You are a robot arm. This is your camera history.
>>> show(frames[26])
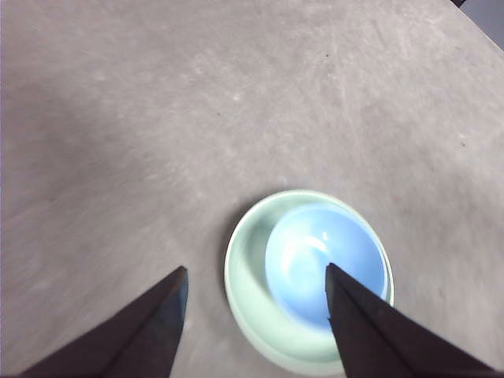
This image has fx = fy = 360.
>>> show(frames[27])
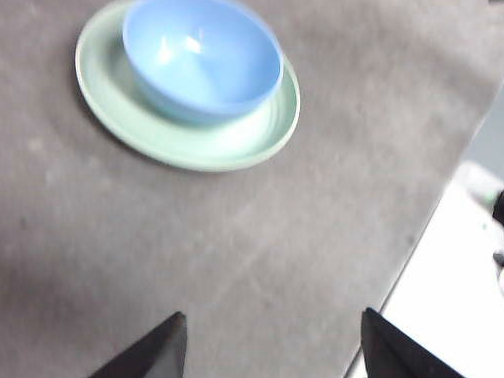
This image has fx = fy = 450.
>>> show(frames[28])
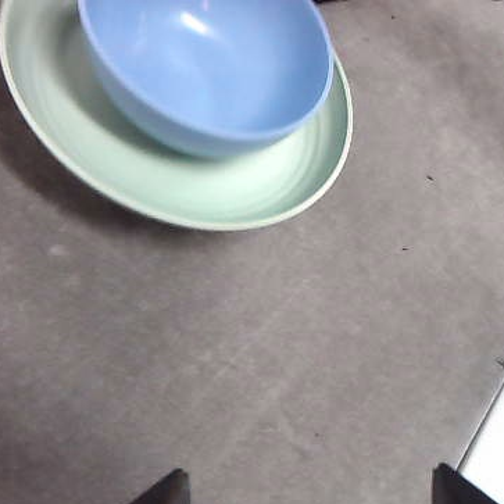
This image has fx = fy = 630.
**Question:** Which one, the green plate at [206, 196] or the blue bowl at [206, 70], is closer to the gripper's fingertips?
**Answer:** the green plate

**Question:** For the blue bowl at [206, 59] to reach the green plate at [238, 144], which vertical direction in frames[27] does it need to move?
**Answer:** down

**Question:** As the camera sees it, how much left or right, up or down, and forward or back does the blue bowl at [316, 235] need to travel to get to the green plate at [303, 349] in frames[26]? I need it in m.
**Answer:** left by 0.021 m, down by 0.118 m, back by 0.045 m

